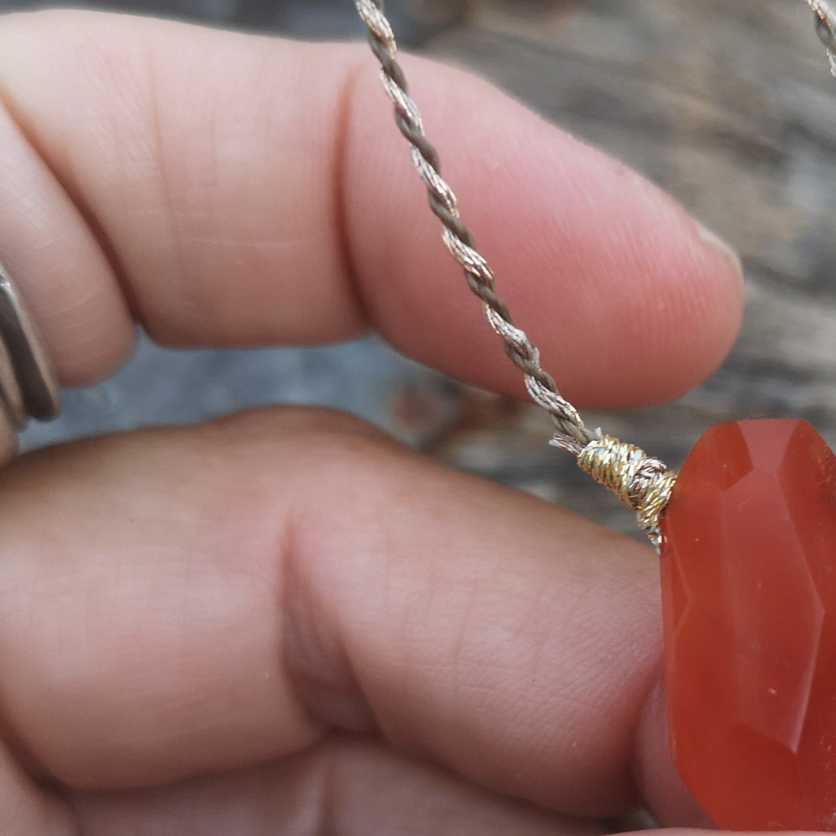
Q: Checking: how far is the carnelian stone from my camera right now?
[1] 0.05 m
[2] 0.44 m
[3] 0.11 m
[4] 0.22 m
A: [3]
